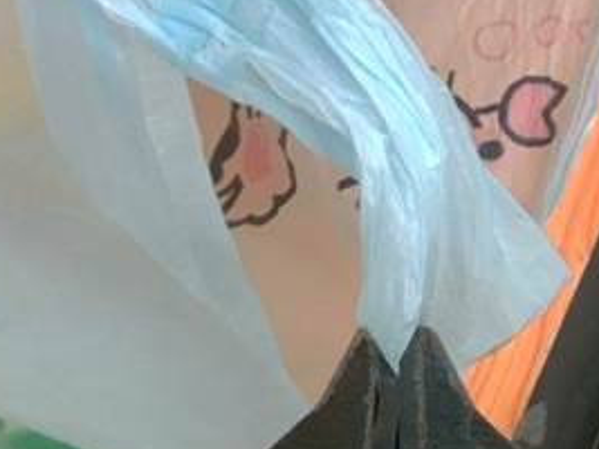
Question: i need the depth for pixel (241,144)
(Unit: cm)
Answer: 28

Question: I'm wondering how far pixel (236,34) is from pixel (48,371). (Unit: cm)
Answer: 13

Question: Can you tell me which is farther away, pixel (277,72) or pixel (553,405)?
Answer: pixel (553,405)

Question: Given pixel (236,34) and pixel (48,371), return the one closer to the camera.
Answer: pixel (236,34)

